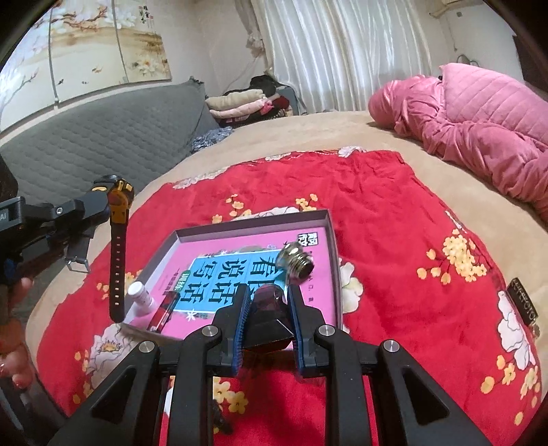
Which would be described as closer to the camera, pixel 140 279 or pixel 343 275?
pixel 343 275

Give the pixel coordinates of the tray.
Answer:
[334,254]

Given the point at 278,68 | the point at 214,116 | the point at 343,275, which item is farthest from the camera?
the point at 278,68

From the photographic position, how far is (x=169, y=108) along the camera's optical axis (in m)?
1.122

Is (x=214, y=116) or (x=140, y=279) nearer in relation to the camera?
(x=140, y=279)

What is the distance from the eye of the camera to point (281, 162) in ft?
2.001

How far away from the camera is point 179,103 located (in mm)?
1220

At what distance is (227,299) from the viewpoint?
10.43 inches

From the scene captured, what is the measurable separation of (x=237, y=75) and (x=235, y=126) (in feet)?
3.657

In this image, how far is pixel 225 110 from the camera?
162.8 cm

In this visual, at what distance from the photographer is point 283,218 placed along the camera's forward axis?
1.154ft

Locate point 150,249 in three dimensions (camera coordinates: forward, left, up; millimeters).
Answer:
(416, 266, -31)

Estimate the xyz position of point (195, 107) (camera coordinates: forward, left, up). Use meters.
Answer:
(1.384, 0.598, 1.009)

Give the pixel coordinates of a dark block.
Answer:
(269, 323)

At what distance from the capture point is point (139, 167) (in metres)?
0.891

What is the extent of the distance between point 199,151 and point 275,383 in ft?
4.262

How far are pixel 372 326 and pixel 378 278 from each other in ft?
0.207

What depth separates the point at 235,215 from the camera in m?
0.441

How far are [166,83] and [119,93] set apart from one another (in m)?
0.774
